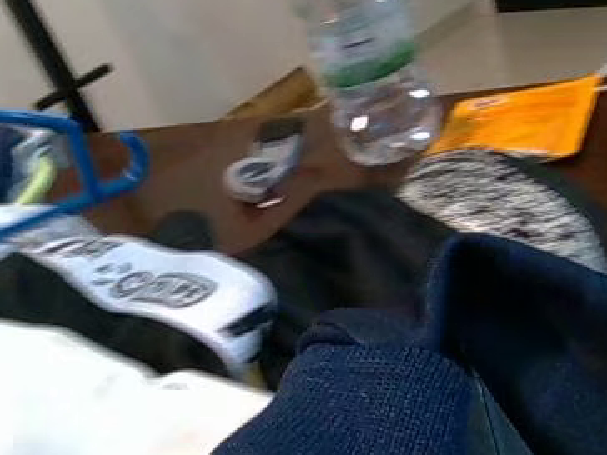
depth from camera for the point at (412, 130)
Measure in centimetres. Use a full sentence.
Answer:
The point at (412, 130) appears at a camera distance of 47.3 cm.
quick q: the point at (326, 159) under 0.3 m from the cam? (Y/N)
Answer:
N
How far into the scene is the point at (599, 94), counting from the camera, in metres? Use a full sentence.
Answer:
The point at (599, 94) has a depth from the camera of 0.448 m.
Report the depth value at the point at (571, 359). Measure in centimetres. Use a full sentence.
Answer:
In camera coordinates, the point at (571, 359) has a depth of 9.5 cm.
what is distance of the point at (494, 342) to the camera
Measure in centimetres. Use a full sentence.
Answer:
The point at (494, 342) lies at roughly 10.2 cm from the camera.
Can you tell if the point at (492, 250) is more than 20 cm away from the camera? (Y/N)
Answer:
N
